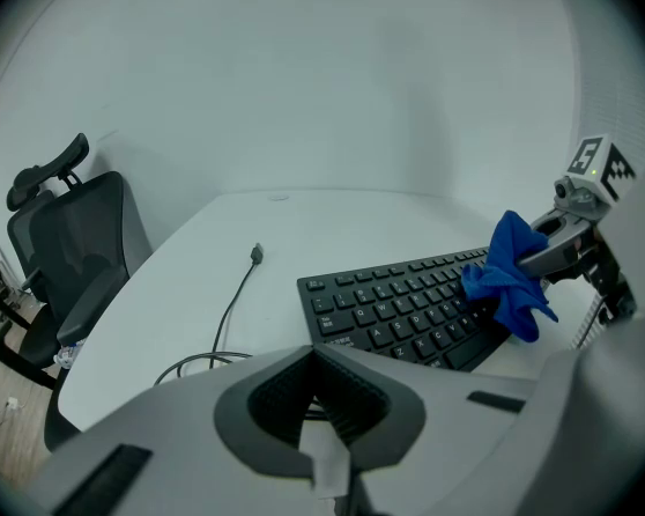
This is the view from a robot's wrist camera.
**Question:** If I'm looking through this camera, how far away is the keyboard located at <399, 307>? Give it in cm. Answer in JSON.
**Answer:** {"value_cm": 13.8}

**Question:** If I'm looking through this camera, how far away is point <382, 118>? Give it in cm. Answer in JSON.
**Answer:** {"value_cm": 43.0}

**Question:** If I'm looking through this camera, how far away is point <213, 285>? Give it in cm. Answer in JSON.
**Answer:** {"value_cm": 18.1}

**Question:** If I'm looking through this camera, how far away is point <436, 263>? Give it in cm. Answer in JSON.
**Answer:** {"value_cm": 19.0}

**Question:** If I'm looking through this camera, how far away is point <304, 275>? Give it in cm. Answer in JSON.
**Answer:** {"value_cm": 20.1}

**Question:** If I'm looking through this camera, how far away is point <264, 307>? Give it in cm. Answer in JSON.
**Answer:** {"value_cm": 16.2}

